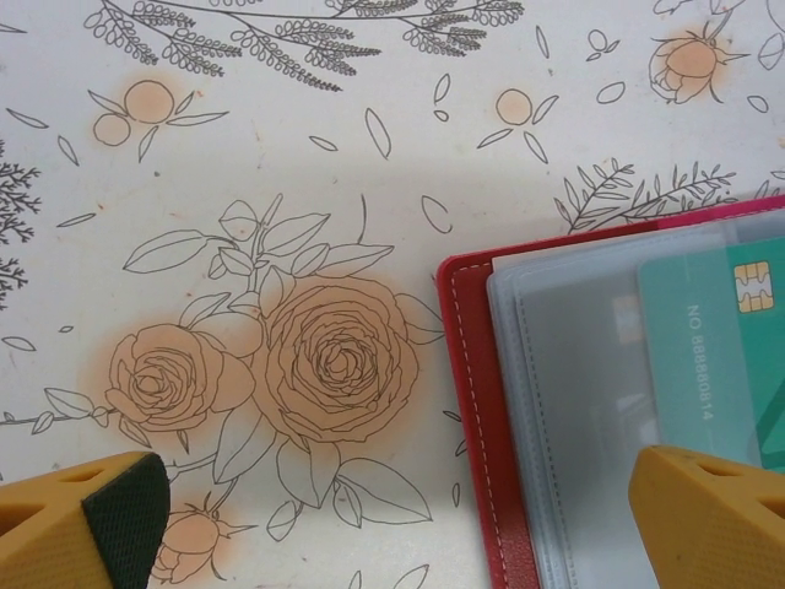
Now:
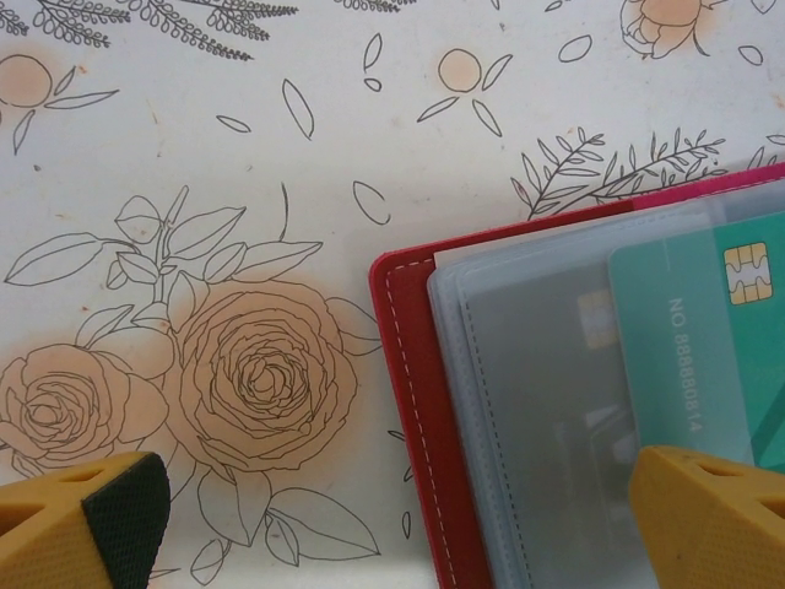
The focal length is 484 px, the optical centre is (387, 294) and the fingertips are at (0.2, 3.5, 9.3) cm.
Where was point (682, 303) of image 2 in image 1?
[699, 309]
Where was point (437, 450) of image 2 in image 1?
[488, 426]
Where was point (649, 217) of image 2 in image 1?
[673, 235]
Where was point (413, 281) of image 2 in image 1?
[475, 281]
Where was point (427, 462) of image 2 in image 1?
[480, 437]
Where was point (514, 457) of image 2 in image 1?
[557, 432]
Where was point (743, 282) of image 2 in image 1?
[750, 294]
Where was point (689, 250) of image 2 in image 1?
[706, 265]
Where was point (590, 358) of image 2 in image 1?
[621, 352]
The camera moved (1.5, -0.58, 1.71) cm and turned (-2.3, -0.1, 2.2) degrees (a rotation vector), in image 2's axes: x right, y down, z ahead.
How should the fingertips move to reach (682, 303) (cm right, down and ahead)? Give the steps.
Match in image 1: (699, 309)
Lens distortion: small
With the camera's turn undone = (699, 309) rotated by (2.3, 0.1, -2.2) degrees = (700, 278)
Parallax in y = 278 − 303 = -25 px
Pixels from centre = 278 − 294 = -16 px
Depth = (focal length × move down − pixels from centre × move ahead) ÷ parallax = (484 × (-0.58) − (-16) × 1.71) ÷ (-25) = (-280.72 − (-27.36)) ÷ (-25) = -253.36 ÷ (-25) = 10.1 cm
Right of the camera = (x − centre x) × depth ÷ focal length = (682 − 387) × 10.1 ÷ 484 = 6.2 cm
Down from the camera = (y − centre y) × depth ÷ focal length = (303 − 294) × 10.1 ÷ 484 = 0.2 cm
Offset = (right, down, depth) − fingertips = (6.2, 0.2, 10.1) − (0.2, 3.5, 9.3) = (6.0, -3.3, 0.8) cm
Between the fingers? no
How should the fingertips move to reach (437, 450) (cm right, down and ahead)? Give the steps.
Match in image 1: (488, 426)
Lens distortion: small
With the camera's turn undone = (488, 426) rotated by (2.3, 0.1, -2.2) degrees = (492, 401)
Parallax in x = 492 − 437 = 55 px
Pixels from centre = 492 − 387 = 105 px
Depth = (focal length × move right − pixels from centre × move ahead) ÷ parallax = (484 × 1.5 − 105 × 1.71) ÷ 55 = (726 − 179.55) ÷ 55 = 546.45 ÷ 55 = 9.9 cm
Right of the camera = (x − centre x) × depth ÷ focal length = (437 − 387) × 9.9 ÷ 484 = 1.0 cm
Down from the camera = (y − centre y) × depth ÷ focal length = (450 − 294) × 9.9 ÷ 484 = 3.2 cm
Offset = (right, down, depth) − fingertips = (1.0, 3.2, 9.9) − (0.2, 3.5, 9.3) = (0.8, -0.3, 0.6) cm
Between the fingers? maybe
